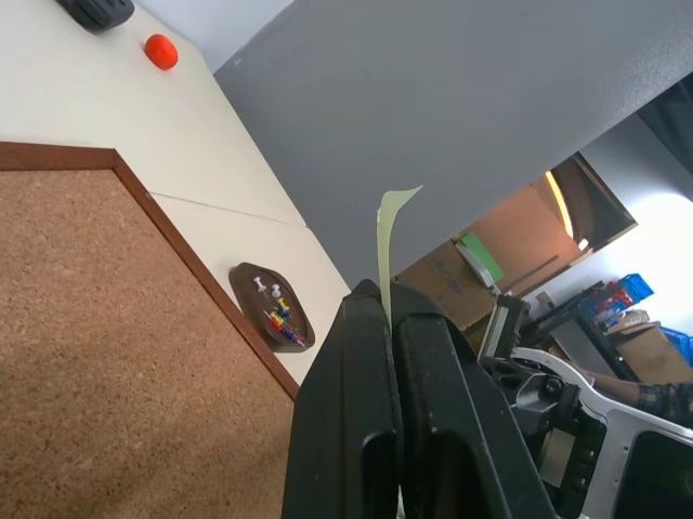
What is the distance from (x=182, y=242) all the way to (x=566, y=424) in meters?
0.27

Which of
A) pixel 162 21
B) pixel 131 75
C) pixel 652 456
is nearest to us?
pixel 652 456

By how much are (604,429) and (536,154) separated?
721mm

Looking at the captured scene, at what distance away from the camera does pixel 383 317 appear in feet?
0.25

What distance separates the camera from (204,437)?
0.22 meters

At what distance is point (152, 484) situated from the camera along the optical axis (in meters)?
0.18

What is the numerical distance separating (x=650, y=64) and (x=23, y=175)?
0.92m

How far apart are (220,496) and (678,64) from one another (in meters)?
0.95

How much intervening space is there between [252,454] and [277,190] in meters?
0.50

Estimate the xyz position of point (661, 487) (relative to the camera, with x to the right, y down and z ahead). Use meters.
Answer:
(0.103, 0.074, 0.139)

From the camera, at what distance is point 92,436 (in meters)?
0.17

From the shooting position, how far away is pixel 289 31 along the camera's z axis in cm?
81.0

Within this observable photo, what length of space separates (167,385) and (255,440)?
6.6cm

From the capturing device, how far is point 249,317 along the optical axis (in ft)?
1.15

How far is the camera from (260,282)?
0.39 metres

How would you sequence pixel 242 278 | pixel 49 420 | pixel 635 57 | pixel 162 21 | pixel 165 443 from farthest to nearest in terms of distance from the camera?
pixel 635 57 → pixel 162 21 → pixel 242 278 → pixel 165 443 → pixel 49 420

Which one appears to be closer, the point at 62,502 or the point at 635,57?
the point at 62,502

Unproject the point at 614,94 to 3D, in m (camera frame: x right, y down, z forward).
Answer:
(0.478, -0.303, 0.751)

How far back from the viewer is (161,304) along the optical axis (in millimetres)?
257

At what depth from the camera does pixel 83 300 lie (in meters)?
0.21

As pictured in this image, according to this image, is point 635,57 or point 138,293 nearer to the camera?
point 138,293

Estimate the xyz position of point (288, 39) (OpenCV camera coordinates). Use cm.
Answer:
(-11.1, -43.1, 81.2)

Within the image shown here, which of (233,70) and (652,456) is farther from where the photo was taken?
(233,70)
